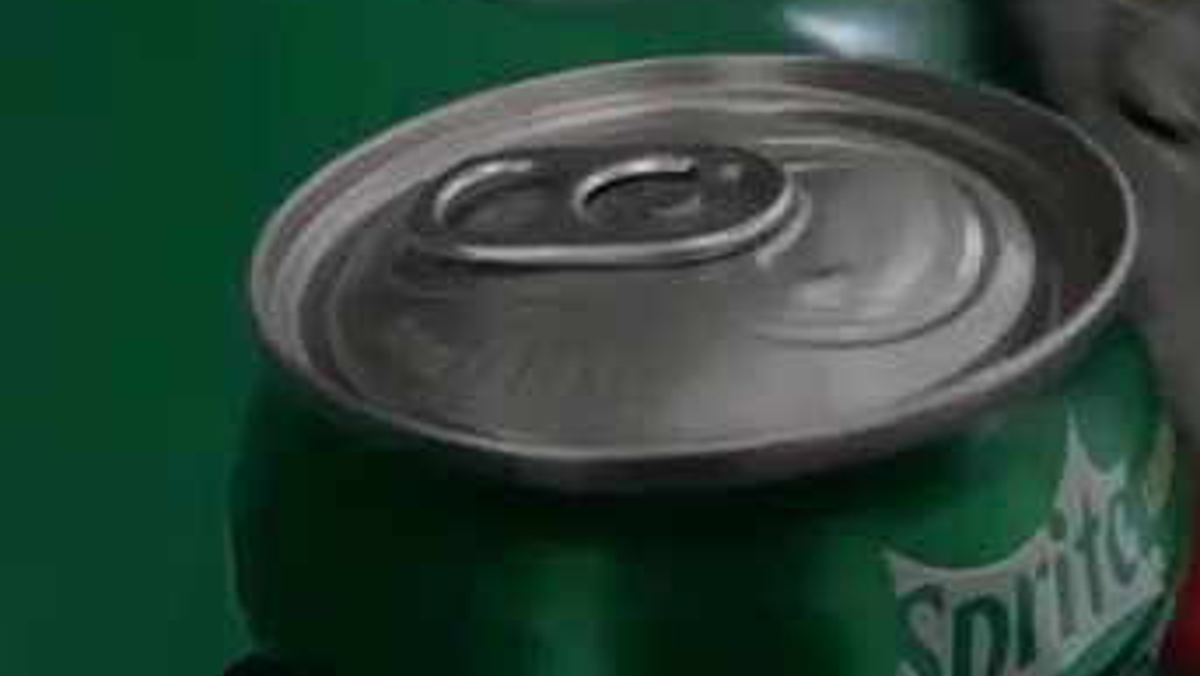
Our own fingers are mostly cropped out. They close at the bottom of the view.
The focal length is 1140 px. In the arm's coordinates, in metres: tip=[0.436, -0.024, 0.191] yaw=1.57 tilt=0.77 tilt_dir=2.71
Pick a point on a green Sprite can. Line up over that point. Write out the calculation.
Green Sprite can: pixel (701, 590)
Going straight down, the gripper lands at: (681, 669)
Gap right in the picture ≈ -0.018 m
Gap up in the picture ≈ -0.002 m
Picture right, in the arm's axes = (cos(yaw), sin(yaw)) = (cos(1.57), sin(1.57)) = (0.001, 1.000)
Picture up, in the arm's axes = (-sin(yaw), cos(yaw)) = (-1.000, 0.001)
Move = gap right × picture right + gap up × picture up = -0.018 × (0.001, 1.000) + (-0.002) × (-1.000, 0.001) = (0.002, -0.018) m
New position = tip + move = (0.436, -0.024) + (0.002, -0.018) = (0.438, -0.042) m
Distance to move = √(0.002² + (-0.018)²) = 0.018 m
Lined up to begin with (within 0.02 m)? 0.018 < 0.02, so yes
